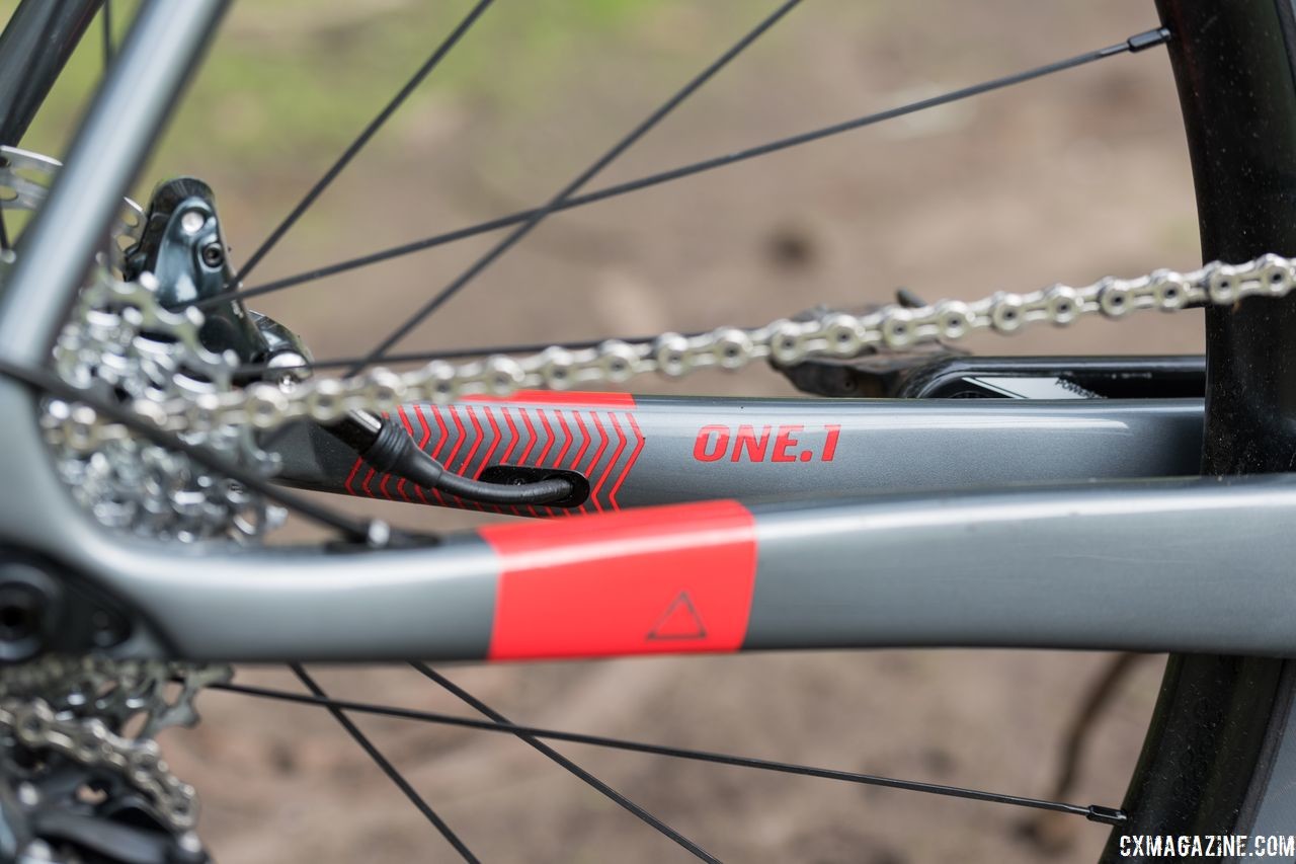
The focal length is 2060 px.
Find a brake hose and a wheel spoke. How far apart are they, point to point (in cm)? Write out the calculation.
Brake hose: at (428, 471), depth ≈ 48.4 cm
Wheel spoke: at (705, 166), depth ≈ 50.8 cm
Difference in the image plane ≈ 10.0 cm
Depth difference = 50.8 - 48.4 = 2.4 cm
Distance = sqrt(difference in the image plane^2 + depth difference^2) = sqrt(10.0^2 + 2.4^2) = 10.3 cm
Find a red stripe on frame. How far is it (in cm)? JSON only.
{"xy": [624, 581], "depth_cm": 43.4}
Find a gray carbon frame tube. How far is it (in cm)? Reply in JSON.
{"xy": [758, 444], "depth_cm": 52.3}
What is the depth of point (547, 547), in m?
0.430
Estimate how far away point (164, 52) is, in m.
0.396
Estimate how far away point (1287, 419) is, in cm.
48.3
